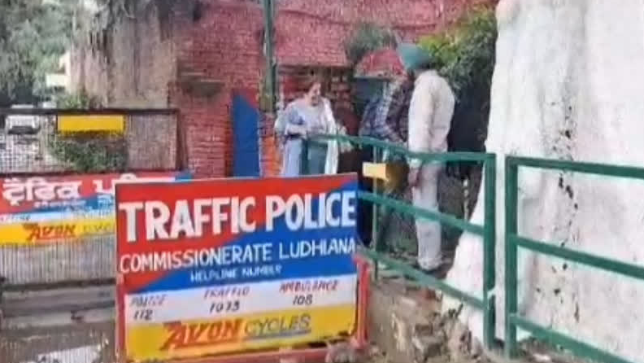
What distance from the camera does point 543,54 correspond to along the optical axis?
5.17 m

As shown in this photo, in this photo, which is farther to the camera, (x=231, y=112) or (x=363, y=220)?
(x=231, y=112)

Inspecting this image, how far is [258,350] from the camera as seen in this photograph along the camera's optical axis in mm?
5584

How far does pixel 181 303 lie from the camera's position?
17.6ft

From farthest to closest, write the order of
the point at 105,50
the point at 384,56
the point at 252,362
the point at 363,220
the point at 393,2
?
the point at 105,50
the point at 393,2
the point at 384,56
the point at 363,220
the point at 252,362

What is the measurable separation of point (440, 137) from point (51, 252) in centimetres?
333

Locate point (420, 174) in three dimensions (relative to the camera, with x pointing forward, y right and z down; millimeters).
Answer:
(6538, 713, -50)

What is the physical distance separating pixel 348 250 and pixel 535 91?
1560mm

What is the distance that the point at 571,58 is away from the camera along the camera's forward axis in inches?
199

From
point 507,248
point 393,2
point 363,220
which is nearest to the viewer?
point 507,248

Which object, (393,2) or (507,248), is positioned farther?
(393,2)

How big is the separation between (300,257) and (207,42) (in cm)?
835

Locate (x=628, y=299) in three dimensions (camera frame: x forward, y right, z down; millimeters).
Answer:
(4464, 1506, 577)

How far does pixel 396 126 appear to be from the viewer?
7619 millimetres

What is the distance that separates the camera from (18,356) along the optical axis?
20.1ft

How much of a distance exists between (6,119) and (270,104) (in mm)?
5658

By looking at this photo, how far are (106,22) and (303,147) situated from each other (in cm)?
1208

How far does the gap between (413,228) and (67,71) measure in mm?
24608

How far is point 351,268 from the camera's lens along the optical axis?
5811 millimetres

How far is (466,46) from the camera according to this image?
9.03 metres

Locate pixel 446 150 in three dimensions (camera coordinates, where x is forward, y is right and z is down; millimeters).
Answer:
(7136, 984, -241)

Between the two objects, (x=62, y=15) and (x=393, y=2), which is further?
(x=62, y=15)

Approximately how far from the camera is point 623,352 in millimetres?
4450
